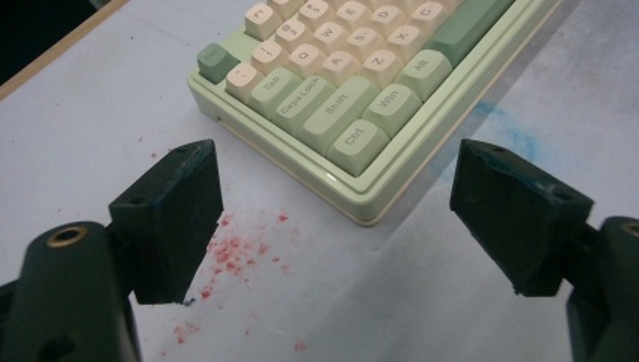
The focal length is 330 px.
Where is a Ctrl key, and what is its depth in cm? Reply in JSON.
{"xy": [362, 141], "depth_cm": 13.5}
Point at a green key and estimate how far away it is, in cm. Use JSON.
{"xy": [216, 61], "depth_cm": 18.0}
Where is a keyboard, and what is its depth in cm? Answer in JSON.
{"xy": [342, 83], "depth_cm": 15.8}
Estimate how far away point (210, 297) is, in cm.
15.1
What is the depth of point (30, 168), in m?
0.25
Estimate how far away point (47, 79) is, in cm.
31.6
